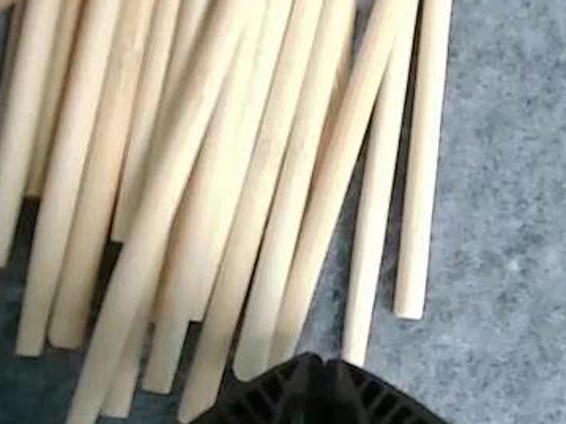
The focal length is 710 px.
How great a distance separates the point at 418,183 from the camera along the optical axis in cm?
14.1

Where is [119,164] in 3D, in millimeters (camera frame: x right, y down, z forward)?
(-29, -8, 135)

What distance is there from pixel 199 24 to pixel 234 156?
0.086 feet

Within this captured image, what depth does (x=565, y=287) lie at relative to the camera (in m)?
0.15

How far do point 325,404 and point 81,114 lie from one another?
6.7 centimetres

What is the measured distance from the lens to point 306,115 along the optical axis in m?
0.14

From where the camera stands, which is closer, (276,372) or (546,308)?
(276,372)

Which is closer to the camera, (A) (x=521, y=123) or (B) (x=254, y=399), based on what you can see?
(B) (x=254, y=399)

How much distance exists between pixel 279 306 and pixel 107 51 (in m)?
0.06

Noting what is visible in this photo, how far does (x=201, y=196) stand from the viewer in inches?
5.26

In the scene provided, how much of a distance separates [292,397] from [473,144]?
0.228ft

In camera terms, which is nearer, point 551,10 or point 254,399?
point 254,399

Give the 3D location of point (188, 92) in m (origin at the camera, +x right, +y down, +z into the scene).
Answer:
(-0.017, -0.022, 0.136)

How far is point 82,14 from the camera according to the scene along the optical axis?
13.7cm

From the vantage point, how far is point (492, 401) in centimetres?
14.1

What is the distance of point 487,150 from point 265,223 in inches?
1.96

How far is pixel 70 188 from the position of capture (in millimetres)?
132

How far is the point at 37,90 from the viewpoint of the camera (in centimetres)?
13.2

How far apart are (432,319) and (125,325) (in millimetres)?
59

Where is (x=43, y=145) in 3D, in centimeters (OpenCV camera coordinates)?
(-4.2, -1.2, 13.4)

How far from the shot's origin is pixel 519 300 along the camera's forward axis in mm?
145
